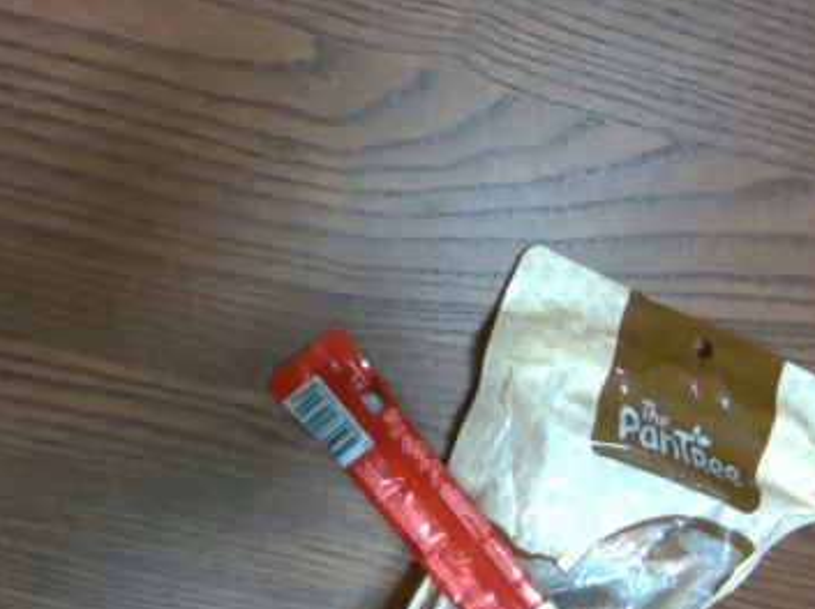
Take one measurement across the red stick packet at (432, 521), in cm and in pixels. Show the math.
Real span ≈ 2.7 cm
Endpoints: (406, 544), (465, 495)
Span in the image = √((465 − 406)² + (544 − 495)²) = 77 px
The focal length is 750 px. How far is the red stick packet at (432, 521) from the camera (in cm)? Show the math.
Distance from the camera = focal length × real span ÷ span in the image = 750 × 2.7 ÷ 77 = 26.3 cm
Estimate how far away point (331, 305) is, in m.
0.264
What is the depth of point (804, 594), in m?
0.316
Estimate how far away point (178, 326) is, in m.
0.259
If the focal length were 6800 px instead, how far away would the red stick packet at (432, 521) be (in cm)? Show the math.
Distance from the camera = focal length × real span ÷ span in the image = 6800 × 2.7 ÷ 77 = 238.4 cm
